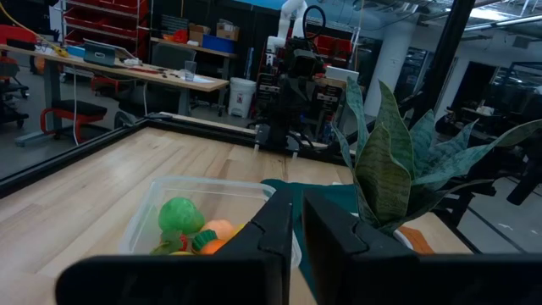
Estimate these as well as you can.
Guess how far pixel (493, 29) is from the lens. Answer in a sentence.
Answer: Relative to the camera, pixel (493, 29) sits at a depth of 431.4 cm.
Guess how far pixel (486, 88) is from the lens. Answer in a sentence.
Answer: Relative to the camera, pixel (486, 88) sits at a depth of 451.7 cm.
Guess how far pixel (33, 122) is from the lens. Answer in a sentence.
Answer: Relative to the camera, pixel (33, 122) sits at a depth of 280.3 cm.
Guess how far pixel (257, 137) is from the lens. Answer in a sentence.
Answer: Relative to the camera, pixel (257, 137) sits at a depth of 76.6 cm.
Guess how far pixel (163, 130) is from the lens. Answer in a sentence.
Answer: Relative to the camera, pixel (163, 130) sits at a depth of 74.8 cm.
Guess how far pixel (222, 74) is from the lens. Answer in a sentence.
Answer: Relative to the camera, pixel (222, 74) sits at a depth of 466.5 cm.
